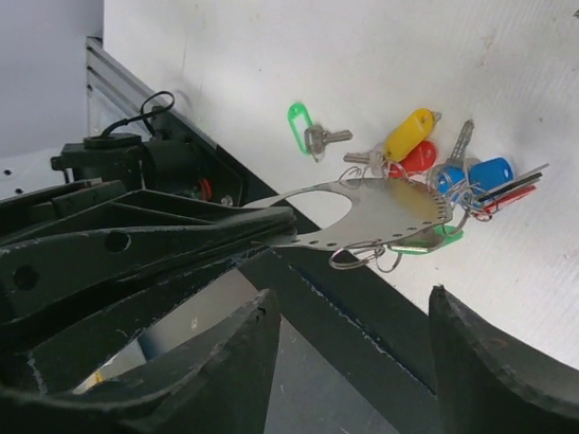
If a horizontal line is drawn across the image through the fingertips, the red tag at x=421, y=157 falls above it.
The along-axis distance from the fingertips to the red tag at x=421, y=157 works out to 19 centimeters.
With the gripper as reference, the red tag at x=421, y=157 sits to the right.
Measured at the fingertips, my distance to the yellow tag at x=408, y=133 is 21 centimeters.
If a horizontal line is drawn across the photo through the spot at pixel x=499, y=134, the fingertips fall below it.
